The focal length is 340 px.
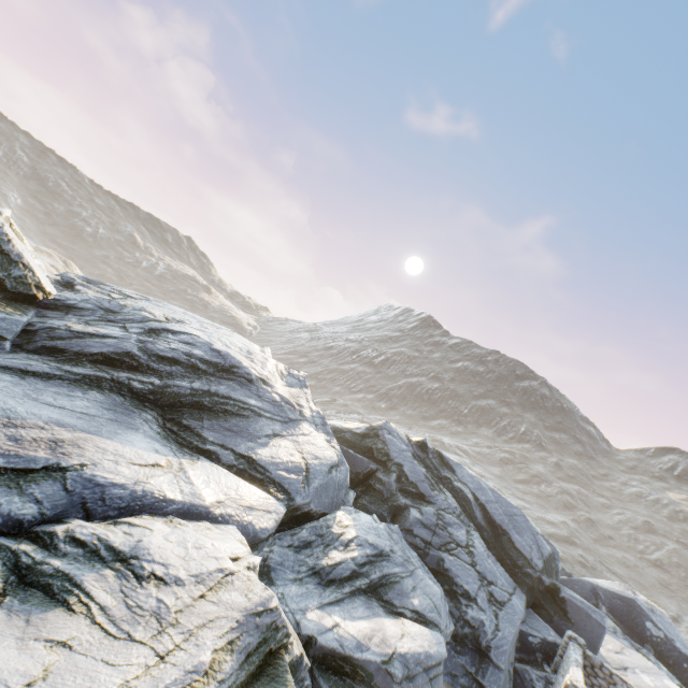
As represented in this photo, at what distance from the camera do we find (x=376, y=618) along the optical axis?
10.2 meters

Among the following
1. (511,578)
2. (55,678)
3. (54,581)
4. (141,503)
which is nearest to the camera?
(55,678)

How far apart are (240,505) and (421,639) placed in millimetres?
6608

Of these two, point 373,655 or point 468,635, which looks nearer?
point 373,655

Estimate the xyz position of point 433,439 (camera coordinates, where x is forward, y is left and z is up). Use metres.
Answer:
(60.78, -15.86, -16.81)

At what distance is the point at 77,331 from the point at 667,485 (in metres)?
111

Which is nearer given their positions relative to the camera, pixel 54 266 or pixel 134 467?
pixel 134 467

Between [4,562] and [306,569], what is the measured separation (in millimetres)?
7808

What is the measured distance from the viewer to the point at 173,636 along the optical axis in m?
4.87

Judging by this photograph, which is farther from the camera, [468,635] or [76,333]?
[468,635]

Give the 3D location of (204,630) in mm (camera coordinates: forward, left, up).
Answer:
(5113, 2069, -4258)

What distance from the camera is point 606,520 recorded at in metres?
56.7

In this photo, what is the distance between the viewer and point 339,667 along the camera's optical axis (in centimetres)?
862

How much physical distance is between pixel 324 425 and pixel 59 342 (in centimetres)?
1097

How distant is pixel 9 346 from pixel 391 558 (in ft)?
47.8

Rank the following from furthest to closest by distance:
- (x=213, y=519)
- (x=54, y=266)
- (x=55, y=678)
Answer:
(x=54, y=266), (x=213, y=519), (x=55, y=678)

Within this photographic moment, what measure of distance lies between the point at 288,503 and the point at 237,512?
253 centimetres

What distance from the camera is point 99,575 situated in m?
5.51

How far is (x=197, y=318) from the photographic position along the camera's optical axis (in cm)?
1977

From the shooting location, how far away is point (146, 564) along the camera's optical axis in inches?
229

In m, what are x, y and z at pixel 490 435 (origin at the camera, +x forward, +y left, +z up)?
(78.81, -33.62, -21.06)

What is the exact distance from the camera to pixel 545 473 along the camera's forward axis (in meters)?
64.9

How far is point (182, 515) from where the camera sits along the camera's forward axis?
8117mm
